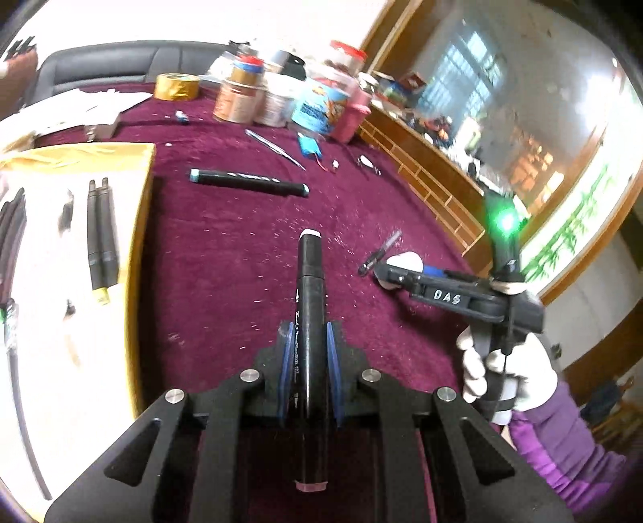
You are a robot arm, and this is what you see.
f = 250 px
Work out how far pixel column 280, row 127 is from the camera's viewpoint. Somewhere near 45.5 cm.
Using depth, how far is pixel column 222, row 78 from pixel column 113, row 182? Roughly 119.9 cm in a straight line.
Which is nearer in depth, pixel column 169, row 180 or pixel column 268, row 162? That's pixel column 169, row 180.
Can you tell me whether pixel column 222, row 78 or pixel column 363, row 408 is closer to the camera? Pixel column 363, row 408 is nearer the lens.
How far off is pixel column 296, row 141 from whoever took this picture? About 43.4 cm.
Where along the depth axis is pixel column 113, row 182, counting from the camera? I'd say 18.3 cm.
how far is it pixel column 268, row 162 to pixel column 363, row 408 roughly 34.4 cm
